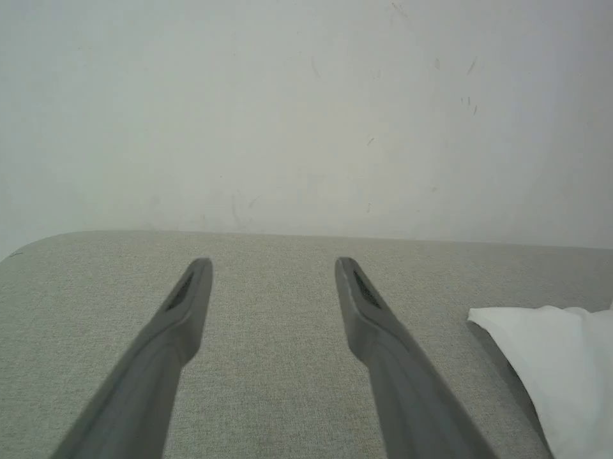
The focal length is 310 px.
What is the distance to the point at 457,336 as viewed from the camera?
11.75 inches

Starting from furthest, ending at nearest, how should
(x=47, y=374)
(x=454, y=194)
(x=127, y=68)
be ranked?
1. (x=454, y=194)
2. (x=127, y=68)
3. (x=47, y=374)

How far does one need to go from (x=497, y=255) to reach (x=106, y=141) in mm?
639

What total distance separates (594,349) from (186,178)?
0.56m

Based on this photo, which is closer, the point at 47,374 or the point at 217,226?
the point at 47,374

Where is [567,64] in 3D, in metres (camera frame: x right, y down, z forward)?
(0.454, -0.287, 0.554)

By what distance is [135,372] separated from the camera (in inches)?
2.49

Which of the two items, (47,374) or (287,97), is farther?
(287,97)

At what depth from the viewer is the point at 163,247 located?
1.296 ft

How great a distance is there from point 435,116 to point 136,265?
20.83 inches

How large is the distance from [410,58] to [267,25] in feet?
0.76

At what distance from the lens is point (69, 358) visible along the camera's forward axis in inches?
9.14

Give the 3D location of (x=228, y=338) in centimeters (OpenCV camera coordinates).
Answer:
(-6.7, 9.3, 26.6)

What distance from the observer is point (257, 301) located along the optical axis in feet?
1.02

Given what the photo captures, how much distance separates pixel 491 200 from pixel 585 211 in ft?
0.83

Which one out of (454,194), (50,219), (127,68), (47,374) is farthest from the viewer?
(454,194)

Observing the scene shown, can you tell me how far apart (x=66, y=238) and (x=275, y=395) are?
15.28 inches

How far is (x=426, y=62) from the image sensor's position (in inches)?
20.23

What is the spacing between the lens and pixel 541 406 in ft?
0.75

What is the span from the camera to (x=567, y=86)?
1.887 ft

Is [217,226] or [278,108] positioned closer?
[278,108]

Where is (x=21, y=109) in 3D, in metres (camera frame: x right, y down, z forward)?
(-0.442, -0.186, 0.442)

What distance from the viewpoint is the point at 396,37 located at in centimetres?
48.7
